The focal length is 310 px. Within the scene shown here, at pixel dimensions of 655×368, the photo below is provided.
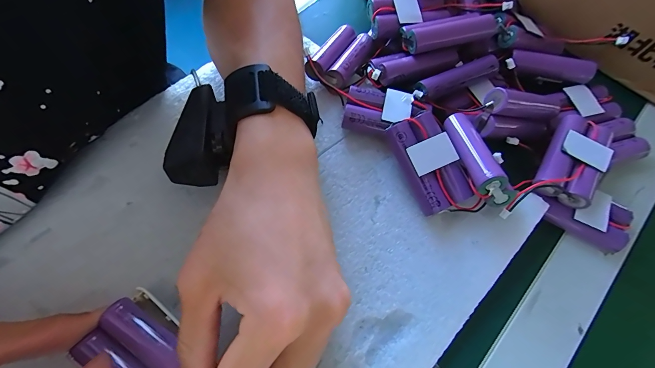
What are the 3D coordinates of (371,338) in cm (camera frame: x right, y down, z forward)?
(2.7, 9.5, 19.2)

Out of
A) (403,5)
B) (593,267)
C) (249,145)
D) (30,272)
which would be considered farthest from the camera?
(403,5)

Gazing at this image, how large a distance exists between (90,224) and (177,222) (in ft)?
0.189

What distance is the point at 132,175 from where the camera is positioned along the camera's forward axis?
0.225m

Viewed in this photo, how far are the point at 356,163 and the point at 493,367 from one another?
161mm

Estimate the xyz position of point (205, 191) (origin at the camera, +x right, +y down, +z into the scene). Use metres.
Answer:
(-0.085, 0.005, 0.219)

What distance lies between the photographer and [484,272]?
8.10 inches

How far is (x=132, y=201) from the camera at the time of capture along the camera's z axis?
0.719ft

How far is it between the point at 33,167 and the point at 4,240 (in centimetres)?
5.8

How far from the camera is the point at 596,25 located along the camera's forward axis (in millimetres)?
302

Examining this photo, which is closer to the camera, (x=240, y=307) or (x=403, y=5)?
(x=240, y=307)

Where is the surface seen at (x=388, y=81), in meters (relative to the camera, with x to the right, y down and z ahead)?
(0.049, -0.083, 0.253)

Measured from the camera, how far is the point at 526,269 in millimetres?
240

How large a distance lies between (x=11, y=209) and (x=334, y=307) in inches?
8.01

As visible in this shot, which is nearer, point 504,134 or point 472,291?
point 472,291

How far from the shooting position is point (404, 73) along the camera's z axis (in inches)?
9.86

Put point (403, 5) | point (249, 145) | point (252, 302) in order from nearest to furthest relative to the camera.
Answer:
1. point (252, 302)
2. point (249, 145)
3. point (403, 5)

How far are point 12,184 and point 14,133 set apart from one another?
3.5 cm

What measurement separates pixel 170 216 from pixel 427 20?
9.92 inches

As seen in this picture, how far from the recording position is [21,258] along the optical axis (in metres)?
0.201

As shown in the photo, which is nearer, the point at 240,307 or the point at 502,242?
the point at 240,307

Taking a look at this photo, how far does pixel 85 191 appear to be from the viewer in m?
0.216

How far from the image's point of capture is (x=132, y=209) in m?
0.217
